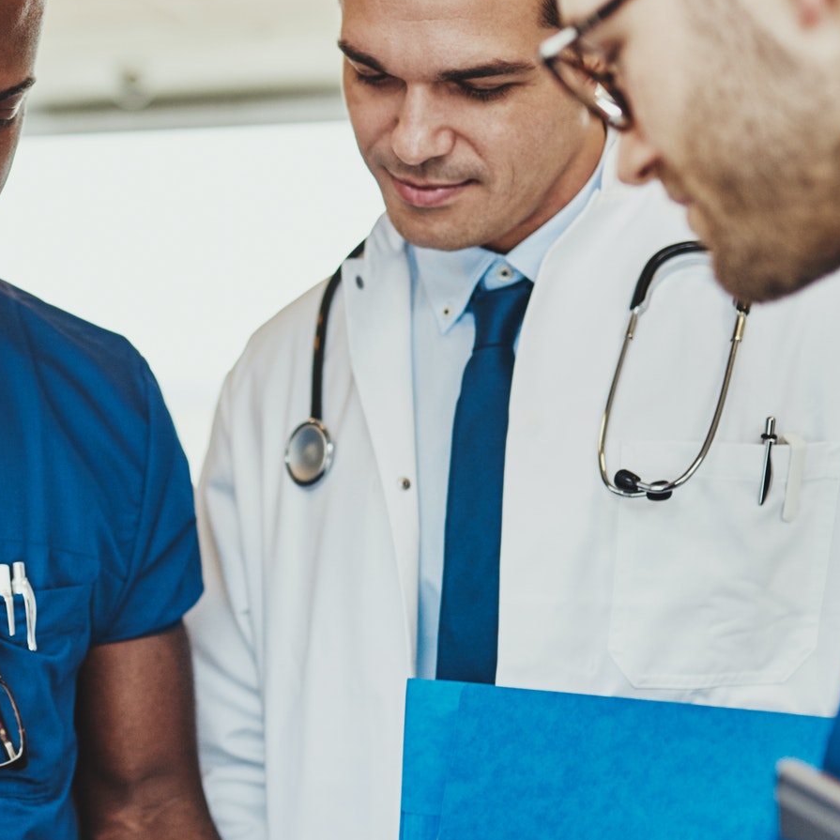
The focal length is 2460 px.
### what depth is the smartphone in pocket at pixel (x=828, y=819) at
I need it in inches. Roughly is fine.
39 in

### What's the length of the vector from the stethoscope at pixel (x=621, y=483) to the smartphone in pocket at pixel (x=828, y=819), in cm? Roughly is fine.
58 cm

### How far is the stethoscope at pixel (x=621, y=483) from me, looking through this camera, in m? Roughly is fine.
1.53 m

